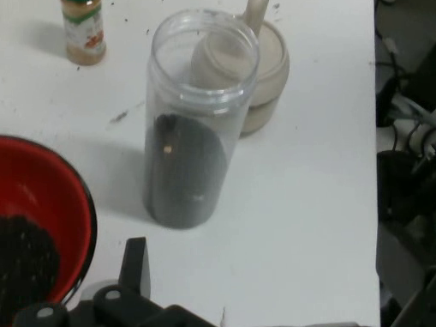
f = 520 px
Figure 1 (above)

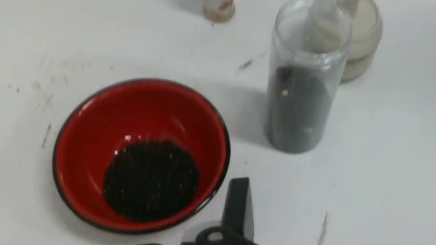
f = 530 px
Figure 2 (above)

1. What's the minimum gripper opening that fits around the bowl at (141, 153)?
about 6.0 inches
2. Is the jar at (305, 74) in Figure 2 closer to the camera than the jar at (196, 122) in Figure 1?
nope
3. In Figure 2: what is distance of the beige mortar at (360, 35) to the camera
about 21.2 inches
